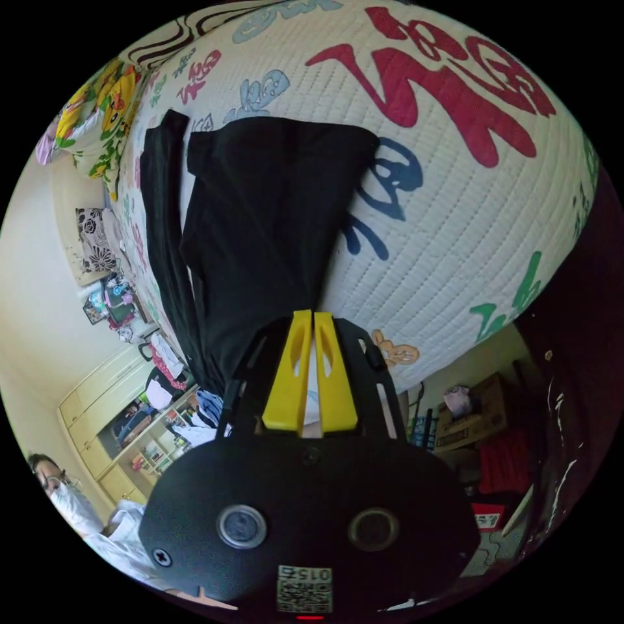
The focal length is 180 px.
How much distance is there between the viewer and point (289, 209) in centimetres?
16.5

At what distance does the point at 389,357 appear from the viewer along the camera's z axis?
21.2 cm

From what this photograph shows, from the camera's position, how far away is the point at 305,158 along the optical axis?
0.127m

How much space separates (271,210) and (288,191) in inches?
1.11

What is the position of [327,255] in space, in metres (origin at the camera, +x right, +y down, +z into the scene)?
(0.018, -0.061, 0.174)

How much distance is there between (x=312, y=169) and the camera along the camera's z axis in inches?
5.10

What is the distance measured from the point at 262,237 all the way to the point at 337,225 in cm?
8.5

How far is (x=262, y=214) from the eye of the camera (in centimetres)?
17.4

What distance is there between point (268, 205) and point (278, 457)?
0.662ft

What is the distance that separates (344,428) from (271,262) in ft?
0.615

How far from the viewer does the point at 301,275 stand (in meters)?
0.198

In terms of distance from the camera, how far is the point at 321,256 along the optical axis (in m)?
0.172

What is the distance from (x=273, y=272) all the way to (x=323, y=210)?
0.304ft

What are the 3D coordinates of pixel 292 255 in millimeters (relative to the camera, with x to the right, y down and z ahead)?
(-18, -67, 191)

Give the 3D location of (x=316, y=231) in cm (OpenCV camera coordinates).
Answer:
(0.6, -8.0, 16.0)

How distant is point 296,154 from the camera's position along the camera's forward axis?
4.99 inches

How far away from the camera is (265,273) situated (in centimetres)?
21.8
